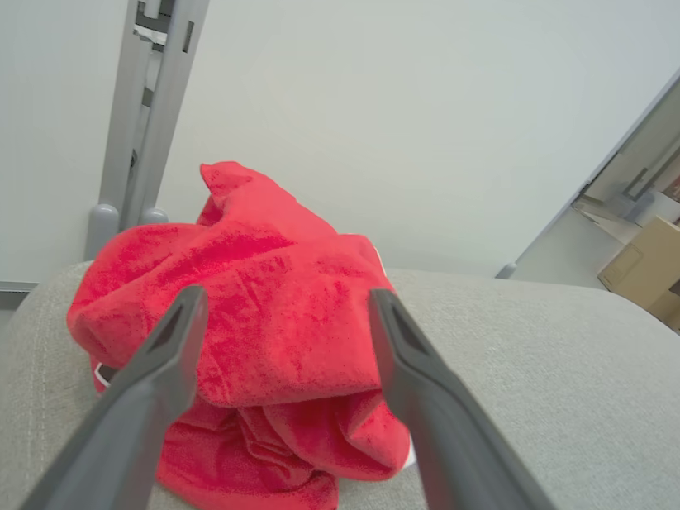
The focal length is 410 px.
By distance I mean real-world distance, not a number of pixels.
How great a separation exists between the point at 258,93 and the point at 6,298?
1.772 ft

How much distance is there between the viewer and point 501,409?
0.329m

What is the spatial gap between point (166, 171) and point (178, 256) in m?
0.466

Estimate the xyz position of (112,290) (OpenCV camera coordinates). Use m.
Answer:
(-0.110, 0.016, 0.179)

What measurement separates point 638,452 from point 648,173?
3985 mm

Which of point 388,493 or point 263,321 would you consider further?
point 388,493

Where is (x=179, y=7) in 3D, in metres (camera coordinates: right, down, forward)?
(-0.190, -0.296, 0.475)

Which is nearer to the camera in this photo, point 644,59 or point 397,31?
point 397,31

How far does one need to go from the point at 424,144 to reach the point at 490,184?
0.211m

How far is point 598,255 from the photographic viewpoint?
101.99 inches

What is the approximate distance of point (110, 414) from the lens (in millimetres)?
63

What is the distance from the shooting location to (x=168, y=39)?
489 mm

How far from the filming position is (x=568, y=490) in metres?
0.284

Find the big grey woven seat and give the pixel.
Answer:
(570, 397)

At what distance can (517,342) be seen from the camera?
0.450 meters

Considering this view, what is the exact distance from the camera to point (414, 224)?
854 mm

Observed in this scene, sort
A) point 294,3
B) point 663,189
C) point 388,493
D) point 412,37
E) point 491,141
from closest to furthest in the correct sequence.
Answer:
point 388,493 < point 294,3 < point 412,37 < point 491,141 < point 663,189

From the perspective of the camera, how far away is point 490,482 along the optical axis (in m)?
0.062
